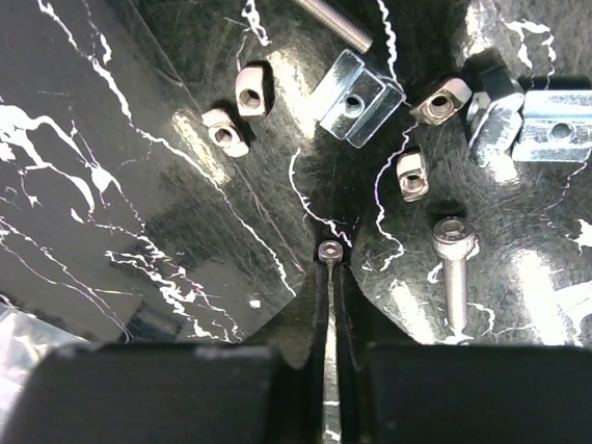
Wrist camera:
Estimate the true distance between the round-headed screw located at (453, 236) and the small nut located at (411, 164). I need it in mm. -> ~26 mm
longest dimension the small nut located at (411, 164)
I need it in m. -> ~0.014 m
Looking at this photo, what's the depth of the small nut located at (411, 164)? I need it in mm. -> ~116 mm
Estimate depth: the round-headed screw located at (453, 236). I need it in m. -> ~0.123 m
